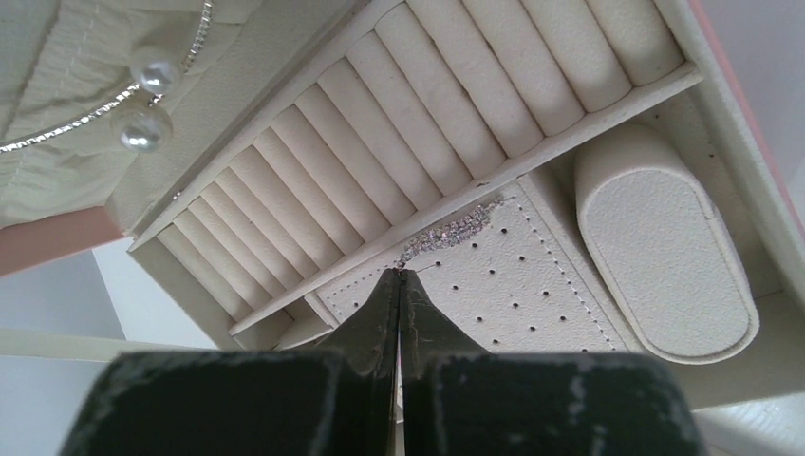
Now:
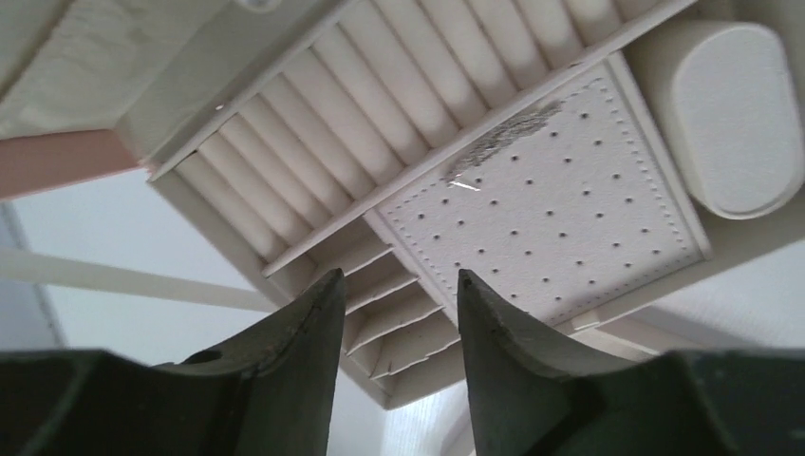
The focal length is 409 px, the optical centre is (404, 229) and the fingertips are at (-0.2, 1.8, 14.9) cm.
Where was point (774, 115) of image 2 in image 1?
[708, 261]
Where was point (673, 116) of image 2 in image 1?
[590, 246]
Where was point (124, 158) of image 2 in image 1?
[112, 230]
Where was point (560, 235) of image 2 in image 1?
[493, 341]
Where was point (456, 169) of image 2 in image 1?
[384, 266]
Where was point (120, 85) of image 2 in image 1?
[93, 181]
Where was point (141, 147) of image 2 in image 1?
[124, 222]
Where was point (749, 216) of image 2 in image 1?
[695, 361]
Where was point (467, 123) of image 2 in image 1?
[395, 223]
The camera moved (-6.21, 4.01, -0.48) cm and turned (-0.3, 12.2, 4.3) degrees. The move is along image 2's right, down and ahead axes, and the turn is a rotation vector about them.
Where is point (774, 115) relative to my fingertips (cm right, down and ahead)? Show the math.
In image 1: (708, 261)
Lens distortion: small
Without the rotation = (708, 261) rotated by (0.3, -12.2, -4.3) degrees = (591, 238)
Parallax in x = 591 − 774 = -183 px
Pixels from centre = 591 − 404 = 187 px
Depth = (focal length × move right − pixels from centre × move ahead) ÷ parallax = (409 × (-6.21) − 187 × (-0.48)) ÷ (-183) = (-2539.89 − (-89.76)) ÷ (-183) = -2450.13 ÷ (-183) = 13.4 cm
Right of the camera = (x − centre x) × depth ÷ focal length = (774 − 404) × 13.4 ÷ 409 = 12.1 cm
Down from the camera = (y − centre y) × depth ÷ focal length = (115 − 229) × 13.4 ÷ 409 = -3.7 cm
Offset = (right, down, depth) − fingertips = (12.1, -3.7, 13.4) − (-0.2, 1.8, 14.9) = (12.3, -5.5, -1.5) cm
If I closed now, would that point be between the fingertips? no
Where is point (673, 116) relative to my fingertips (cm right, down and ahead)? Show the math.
In image 1: (590, 246)
Lens distortion: small
Without the rotation = (590, 246) rotated by (0.3, -12.2, -4.3) degrees = (493, 233)
Parallax in x = 493 − 673 = -180 px
Pixels from centre = 493 − 404 = 89 px
Depth = (focal length × move right − pixels from centre × move ahead) ÷ parallax = (409 × (-6.21) − 89 × (-0.48)) ÷ (-180) = (-2539.89 − (-42.72)) ÷ (-180) = -2497.17 ÷ (-180) = 13.9 cm
Right of the camera = (x − centre x) × depth ÷ focal length = (673 − 404) × 13.9 ÷ 409 = 9.1 cm
Down from the camera = (y − centre y) × depth ÷ focal length = (116 − 229) × 13.9 ÷ 409 = -3.8 cm
Offset = (right, down, depth) − fingertips = (9.1, -3.8, 13.9) − (-0.2, 1.8, 14.9) = (9.3, -5.6, -1.0) cm
If I closed now, would that point be between the fingertips? no
